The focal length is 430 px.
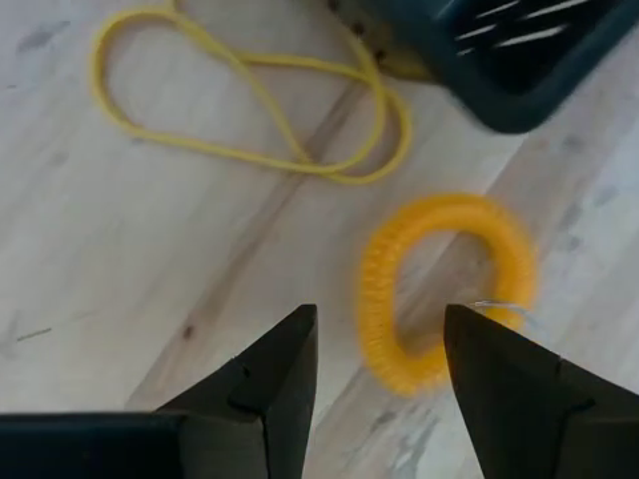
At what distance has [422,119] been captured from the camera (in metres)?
0.110

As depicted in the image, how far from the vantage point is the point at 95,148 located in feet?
0.344

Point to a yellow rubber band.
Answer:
[257, 93]

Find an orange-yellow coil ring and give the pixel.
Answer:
(445,288)

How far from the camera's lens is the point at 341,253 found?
0.375 feet

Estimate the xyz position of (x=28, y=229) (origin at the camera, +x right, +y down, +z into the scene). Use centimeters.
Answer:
(-7.0, -0.2, 10.7)

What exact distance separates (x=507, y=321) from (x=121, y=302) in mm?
103

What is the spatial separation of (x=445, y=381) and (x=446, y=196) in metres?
0.053

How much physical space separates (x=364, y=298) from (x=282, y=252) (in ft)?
0.080

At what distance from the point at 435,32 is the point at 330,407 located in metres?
0.101

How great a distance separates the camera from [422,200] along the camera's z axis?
0.113 meters

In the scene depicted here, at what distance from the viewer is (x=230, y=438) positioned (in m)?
0.047

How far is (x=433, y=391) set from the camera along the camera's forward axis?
0.406 ft

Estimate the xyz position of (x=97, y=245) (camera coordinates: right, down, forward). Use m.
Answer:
(-0.055, 0.002, 0.109)

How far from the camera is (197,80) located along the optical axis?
4.10 inches

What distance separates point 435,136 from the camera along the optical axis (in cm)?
11.1
